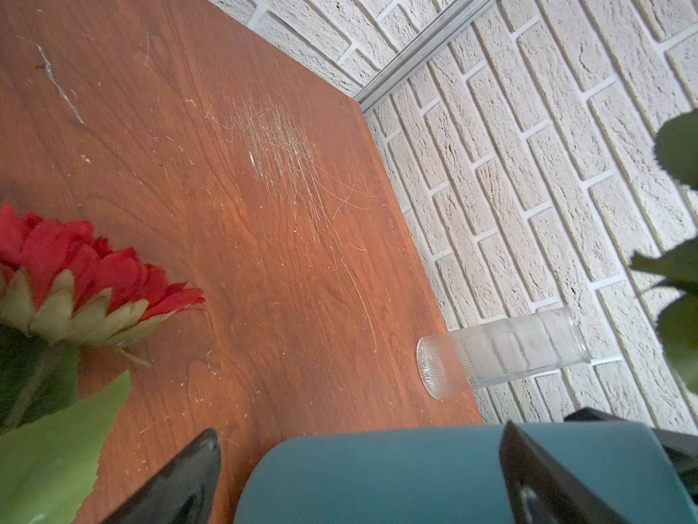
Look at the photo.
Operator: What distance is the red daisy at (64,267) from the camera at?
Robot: Close to 0.120 m.
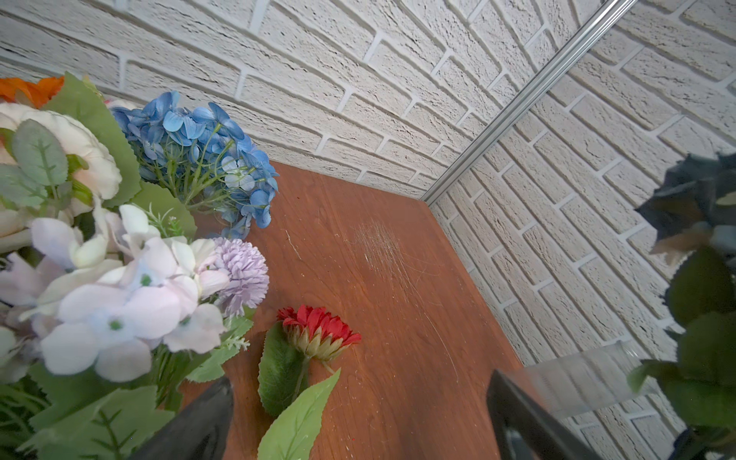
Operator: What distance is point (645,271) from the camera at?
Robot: Close to 0.482 m.
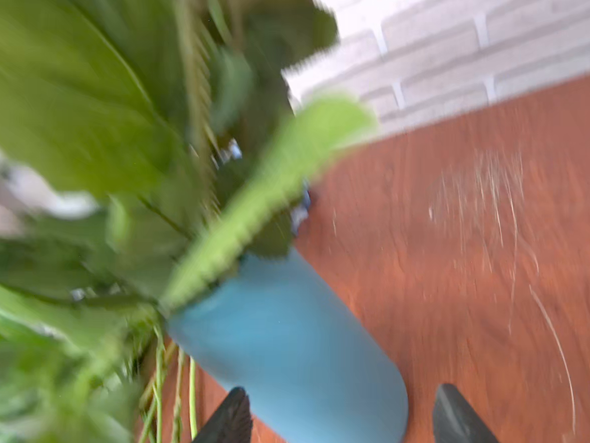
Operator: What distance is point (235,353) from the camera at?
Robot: Close to 0.175 m.
